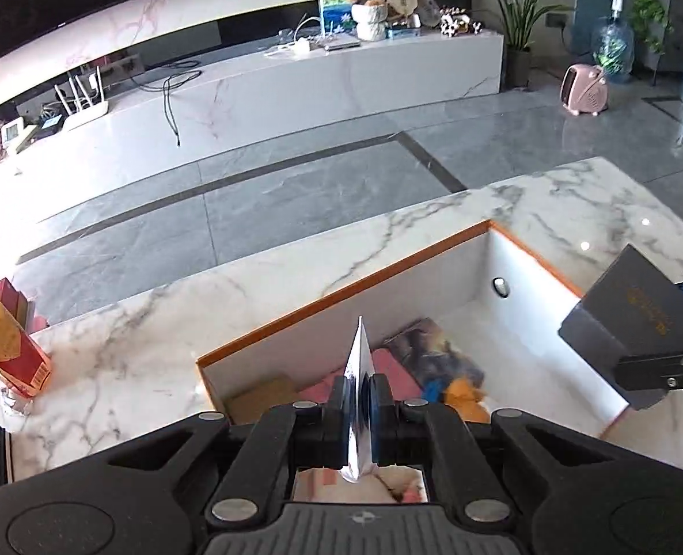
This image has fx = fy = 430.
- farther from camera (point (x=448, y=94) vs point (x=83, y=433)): Point (x=448, y=94)
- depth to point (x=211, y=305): 0.5 m
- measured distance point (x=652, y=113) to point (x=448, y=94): 1.2 m
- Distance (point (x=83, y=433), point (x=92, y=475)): 0.4 m
